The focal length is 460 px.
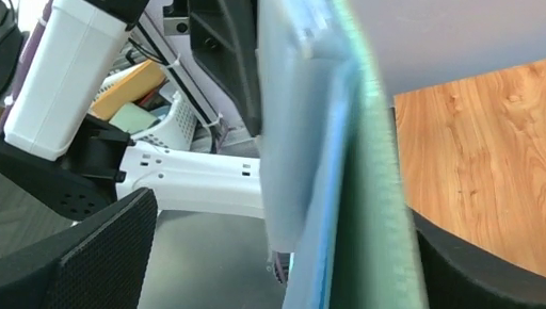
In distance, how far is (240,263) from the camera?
0.644 m

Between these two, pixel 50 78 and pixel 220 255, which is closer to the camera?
pixel 50 78

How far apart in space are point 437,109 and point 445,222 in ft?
0.653

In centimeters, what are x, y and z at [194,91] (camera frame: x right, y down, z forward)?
(-13.6, -11.1, 79.8)

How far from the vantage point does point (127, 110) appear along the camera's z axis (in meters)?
0.897

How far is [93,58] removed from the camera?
13.81 inches

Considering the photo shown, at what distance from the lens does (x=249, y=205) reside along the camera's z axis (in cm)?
47.2

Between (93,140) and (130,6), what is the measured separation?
0.190m

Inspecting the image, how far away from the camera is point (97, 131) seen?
1.560 feet

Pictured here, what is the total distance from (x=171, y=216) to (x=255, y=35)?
2.047 ft

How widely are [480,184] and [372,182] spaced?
1.747ft

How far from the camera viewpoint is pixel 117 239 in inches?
4.49

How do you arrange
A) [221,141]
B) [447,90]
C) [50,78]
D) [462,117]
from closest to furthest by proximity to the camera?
[50,78]
[462,117]
[447,90]
[221,141]

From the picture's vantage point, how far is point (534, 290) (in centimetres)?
6.9

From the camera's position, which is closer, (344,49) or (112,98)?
(344,49)

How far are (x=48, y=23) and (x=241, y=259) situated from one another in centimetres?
41.3

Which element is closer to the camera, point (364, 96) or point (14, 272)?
point (14, 272)

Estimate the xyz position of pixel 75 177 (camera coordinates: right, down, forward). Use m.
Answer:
(-0.185, 0.021, 0.432)

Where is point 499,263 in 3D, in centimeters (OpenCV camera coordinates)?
(4.4, 2.1, 8.8)

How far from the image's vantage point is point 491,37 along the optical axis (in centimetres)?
67.5

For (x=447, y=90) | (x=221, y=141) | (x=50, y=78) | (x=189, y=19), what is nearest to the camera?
(x=189, y=19)

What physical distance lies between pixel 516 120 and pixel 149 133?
56.4 centimetres

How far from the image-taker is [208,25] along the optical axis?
220mm
